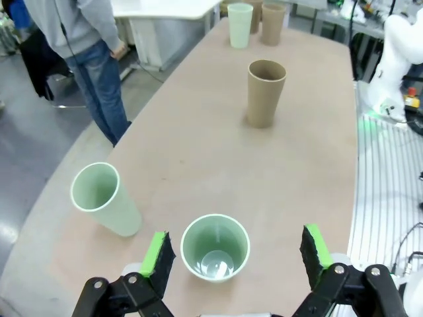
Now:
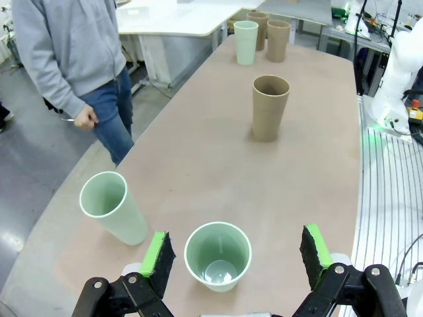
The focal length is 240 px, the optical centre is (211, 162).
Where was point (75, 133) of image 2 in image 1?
[66, 120]
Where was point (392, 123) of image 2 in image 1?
[387, 110]
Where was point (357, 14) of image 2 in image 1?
[352, 0]
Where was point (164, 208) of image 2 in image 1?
[158, 197]
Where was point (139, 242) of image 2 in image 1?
[133, 233]
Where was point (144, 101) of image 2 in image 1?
[135, 85]
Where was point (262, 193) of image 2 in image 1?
[257, 181]
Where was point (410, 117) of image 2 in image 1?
[406, 105]
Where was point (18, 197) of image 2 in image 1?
[11, 188]
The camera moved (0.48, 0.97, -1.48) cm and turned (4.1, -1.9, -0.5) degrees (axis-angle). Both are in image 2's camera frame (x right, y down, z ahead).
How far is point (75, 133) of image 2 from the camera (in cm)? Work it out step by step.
In image 1: (66, 120)
Lens distortion: too large to triangulate
Depth ≈ 206.4 cm
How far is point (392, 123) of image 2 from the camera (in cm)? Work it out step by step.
In image 1: (387, 110)
Lens distortion: too large to triangulate
Depth ≈ 78.7 cm
